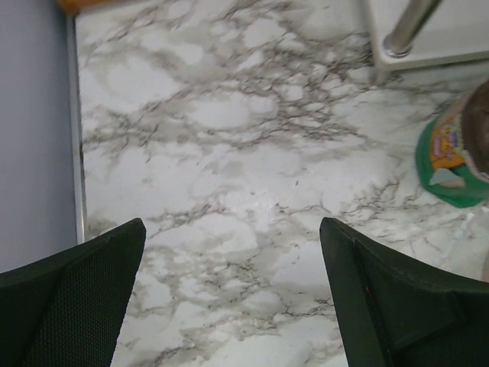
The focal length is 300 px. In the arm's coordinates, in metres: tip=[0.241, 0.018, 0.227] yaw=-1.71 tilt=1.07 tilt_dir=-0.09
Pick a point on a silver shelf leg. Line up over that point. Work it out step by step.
Silver shelf leg: pixel (398, 43)
Where the gripper would land: (258, 237)
Gap right in the image ~ 0.149 m
Gap up in the image ~ 0.186 m
Image right, in the arm's axes = (cos(yaw), sin(yaw)) = (cos(-1.71), sin(-1.71)) = (-0.139, -0.990)
Image up, in the arm's axes = (-sin(yaw), cos(yaw)) = (0.990, -0.139)
Move = gap right * image right + gap up * image up = 0.149 * (-0.139, -0.990) + 0.186 * (0.990, -0.139) = (0.163, -0.173) m
Goal = tip + move = (0.241, 0.018) + (0.163, -0.173) = (0.404, -0.155) m
Length of the move = sqrt(0.163**2 + (-0.173)**2) = 0.238 m
Lined up before the move (within 0.02 m)? 0.238 >= 0.02, so no
